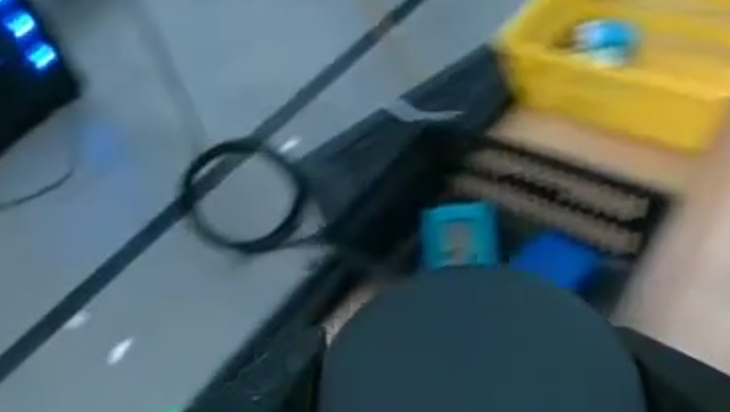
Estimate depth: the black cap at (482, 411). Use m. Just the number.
0.082
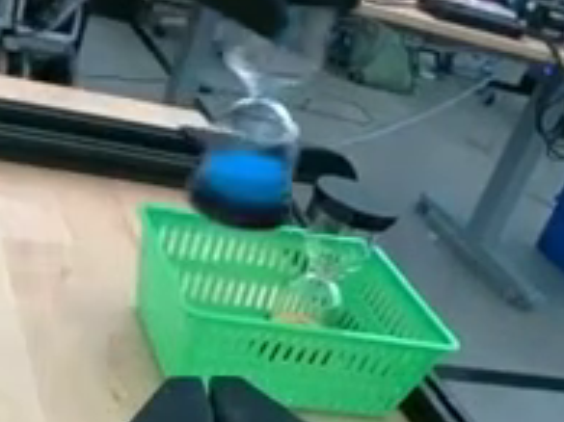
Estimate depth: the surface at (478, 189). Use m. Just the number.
3.979
